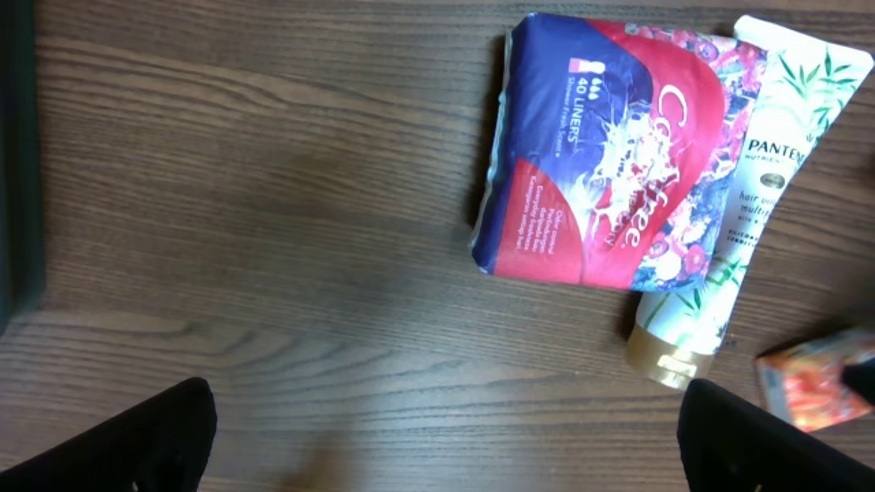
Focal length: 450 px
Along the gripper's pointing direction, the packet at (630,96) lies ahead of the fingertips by 148 mm.
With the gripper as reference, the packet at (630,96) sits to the right.
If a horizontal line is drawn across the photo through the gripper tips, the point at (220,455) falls below it.
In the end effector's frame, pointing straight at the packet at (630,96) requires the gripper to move up.
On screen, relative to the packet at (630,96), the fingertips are lower.
